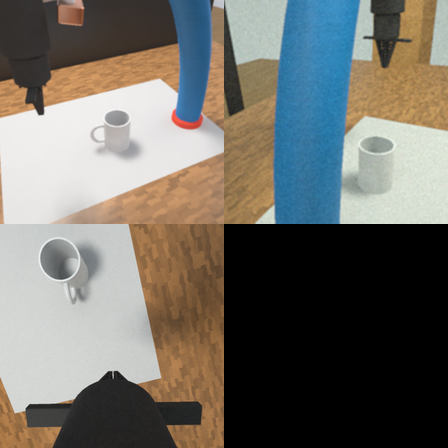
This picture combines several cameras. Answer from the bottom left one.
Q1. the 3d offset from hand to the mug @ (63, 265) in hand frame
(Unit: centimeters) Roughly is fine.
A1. left by 11 cm, up by 17 cm, forward by 18 cm

